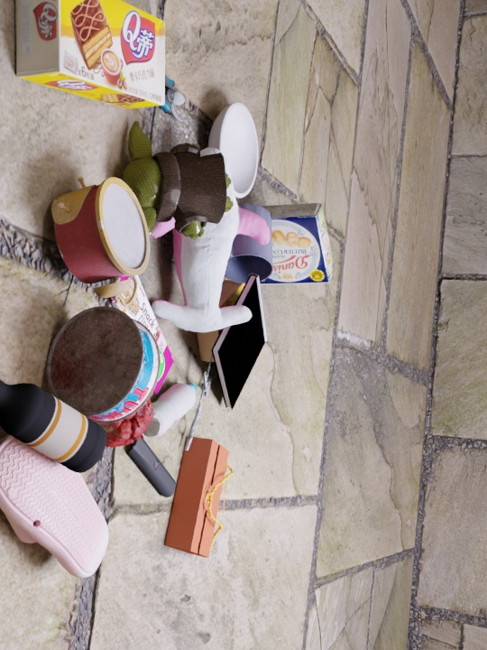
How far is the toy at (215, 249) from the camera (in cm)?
121.9
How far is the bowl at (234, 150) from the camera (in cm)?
133.5
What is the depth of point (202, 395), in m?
1.280
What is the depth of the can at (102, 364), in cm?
96.4
